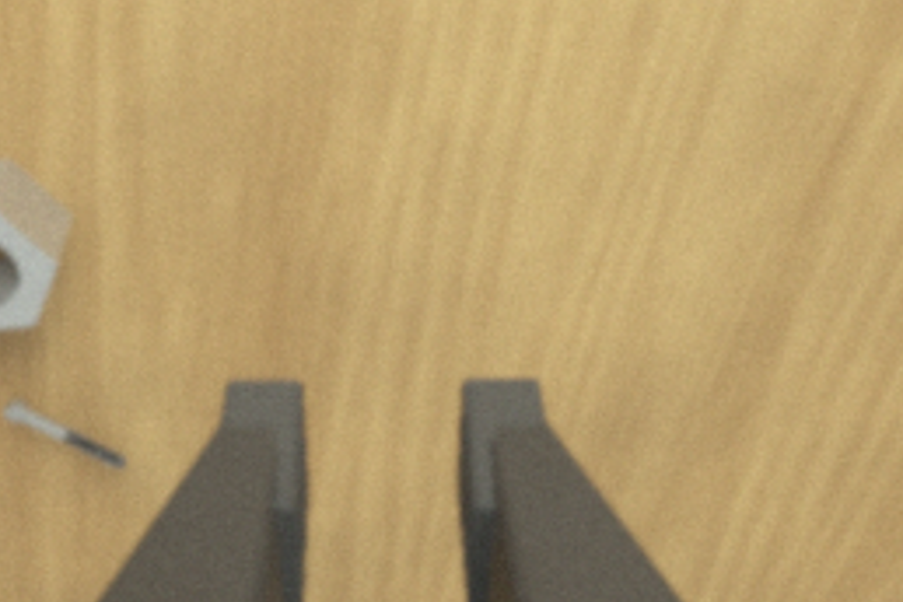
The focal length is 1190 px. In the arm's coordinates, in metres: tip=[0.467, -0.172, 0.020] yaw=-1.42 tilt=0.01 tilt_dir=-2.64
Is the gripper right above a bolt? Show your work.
Bolt: pixel (61, 432)
Going straight down, the gripper lands at: (374, 103)
Gap right in the image ≈ -0.062 m
Gap up in the image ≈ -0.073 m
Image right, in the arm's axes = (cos(yaw), sin(yaw)) = (cos(-1.42), sin(-1.42)) = (0.150, -0.989)
Image up, in the arm's axes = (-sin(yaw), cos(yaw)) = (0.989, 0.150)
Move = gap right * image right + gap up * image up = -0.062 * (0.150, -0.989) + (-0.073) * (0.989, 0.150) = (-0.081, 0.050) m
Goal = tip + move = (0.467, -0.172) + (-0.081, 0.050) = (0.386, -0.122) m
Distance to move = sqrt((-0.081)^2 + 0.050^2) = 0.095 m
Lined up (within 0.02 m)? 0.095 >= 0.02, so no
